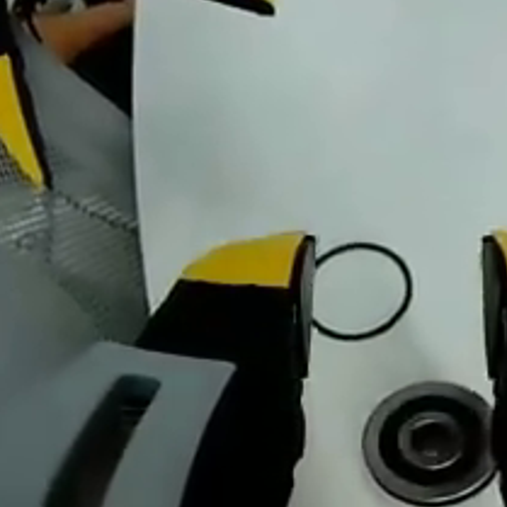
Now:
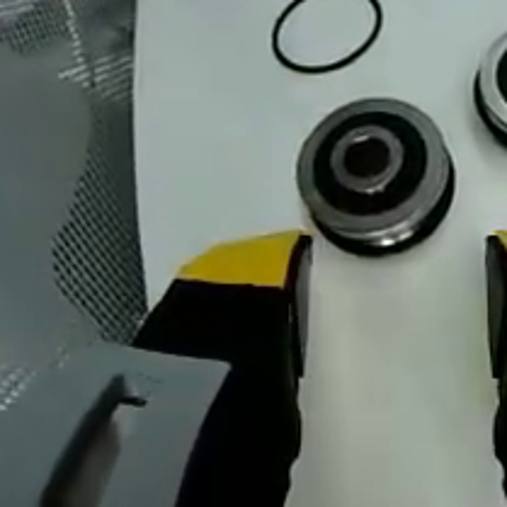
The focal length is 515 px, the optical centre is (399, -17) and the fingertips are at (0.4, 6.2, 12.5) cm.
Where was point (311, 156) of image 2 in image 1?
[376, 436]
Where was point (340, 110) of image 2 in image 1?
[394, 395]
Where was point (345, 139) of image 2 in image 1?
[408, 423]
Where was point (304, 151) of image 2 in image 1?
[367, 433]
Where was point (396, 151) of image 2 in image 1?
[455, 431]
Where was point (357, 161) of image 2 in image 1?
[422, 444]
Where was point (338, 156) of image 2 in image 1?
[405, 439]
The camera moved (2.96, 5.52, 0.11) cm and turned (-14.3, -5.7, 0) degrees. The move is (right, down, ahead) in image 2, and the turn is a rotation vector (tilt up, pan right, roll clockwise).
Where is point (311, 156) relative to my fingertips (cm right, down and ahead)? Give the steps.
In image 1: (376, 436)
Lens distortion: large, but it mostly cancels out here
Without the rotation = (376, 436) rotated by (14.3, 5.7, 0) degrees = (427, 246)
Parallax in x = 427 - 311 = 116 px
Pixels from centre = 427 - 399 = 28 px
Depth = (focal length × move right - pixels from centre × move ahead) / parallax = (515 × 2.96 - 28 × 0.11) / 116 = (1524.4 - 3.08) / 116 = 1521.32 / 116 = 13.1 cm
Right of the camera ≈ -2.4 cm
Down from the camera ≈ 4.6 cm
Offset = (right, down, depth) - fingertips = (-2.4, 4.6, 13.1) - (0.4, 6.2, 12.5) = (-2.8, -1.6, 0.6) cm
Between the fingers? maybe
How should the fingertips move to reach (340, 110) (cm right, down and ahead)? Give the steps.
In image 1: (394, 395)
Lens distortion: too large to triangulate
Depth by eye ≈ 14.6 cm
Right of the camera = (x - centre x) × depth / focal length = (340 - 399) × 14.6 / 515 = -1.7 cm
Down from the camera = (y - centre y) × depth / focal length = (110 - (-17)) × 14.6 / 515 = 3.6 cm
Offset = (right, down, depth) - fingertips = (-1.7, 3.6, 14.6) - (0.4, 6.2, 12.5) = (-2.1, -2.6, 2.1) cm
Between the fingers? no
